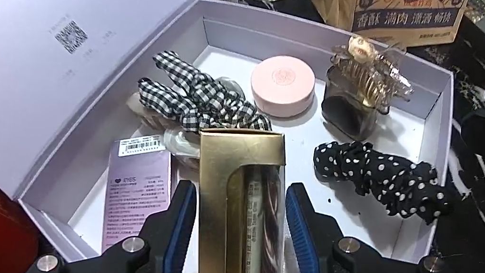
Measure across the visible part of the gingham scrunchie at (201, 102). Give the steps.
Physical span ~ 3.5 cm
Edge pixels: (188, 130), (219, 82)
Apparent span = sqrt((219 - 188)**2 + (130 - 82)**2) = 57 px
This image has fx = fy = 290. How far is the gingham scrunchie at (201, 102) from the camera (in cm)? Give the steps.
Distance from the camera = focal length * physical span / apparent span = 290 * 3.5 / 57 = 17.8 cm
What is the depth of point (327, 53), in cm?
22.1
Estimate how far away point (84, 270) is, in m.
0.068
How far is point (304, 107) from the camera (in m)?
0.221
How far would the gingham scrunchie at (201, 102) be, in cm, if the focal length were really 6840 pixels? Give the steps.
Distance from the camera = focal length * physical span / apparent span = 6840 * 3.5 / 57 = 420.0 cm
